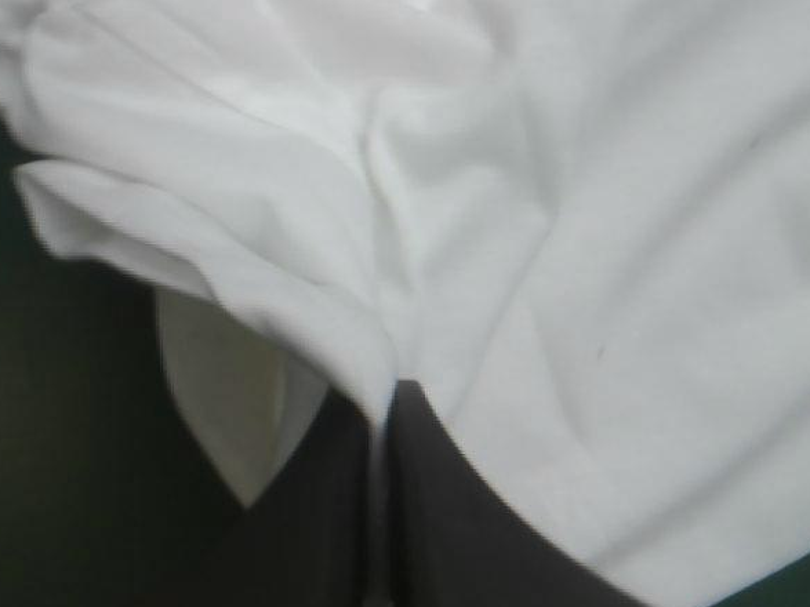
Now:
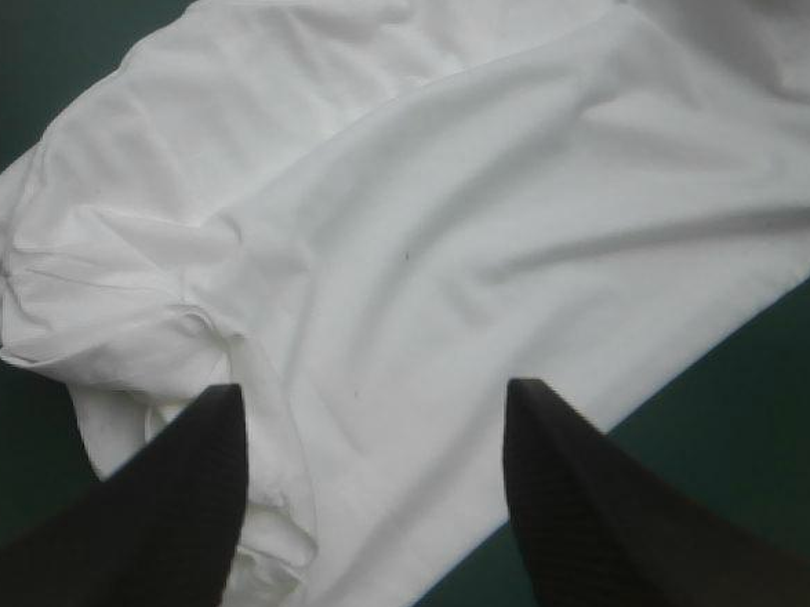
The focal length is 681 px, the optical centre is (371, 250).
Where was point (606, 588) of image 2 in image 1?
on the gripper
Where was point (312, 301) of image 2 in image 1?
[575, 186]
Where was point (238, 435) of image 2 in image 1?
on the gripper
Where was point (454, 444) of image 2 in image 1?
[731, 457]
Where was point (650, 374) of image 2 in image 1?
out of view
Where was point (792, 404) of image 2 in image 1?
out of view
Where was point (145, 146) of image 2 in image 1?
out of view
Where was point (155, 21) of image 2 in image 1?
out of view
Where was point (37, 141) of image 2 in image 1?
out of view
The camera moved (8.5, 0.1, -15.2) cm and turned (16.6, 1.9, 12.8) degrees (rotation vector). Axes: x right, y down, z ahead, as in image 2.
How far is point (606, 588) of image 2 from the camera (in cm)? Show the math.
Same point in image 1: it moves with the camera, so can't triangulate
Depth ≈ 7.4 cm
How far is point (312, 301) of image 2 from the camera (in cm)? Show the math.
Same point in image 1: (575, 186)
Lens distortion: small
Corrected for the turn = (575, 186) rotated by (-16.6, -1.9, -12.8) degrees = (555, 342)
Parallax in x = 555 - 312 = 243 px
Pixels from centre = 555 - 371 = 184 px
Depth = (focal length · move right - pixels from centre · move ahead) / parallax = (681 · 8.5 - 184 · (-15.2)) / 243 = (5788.5 - (-2796.8)) / 243 = 8585.3 / 243 = 35.3 cm
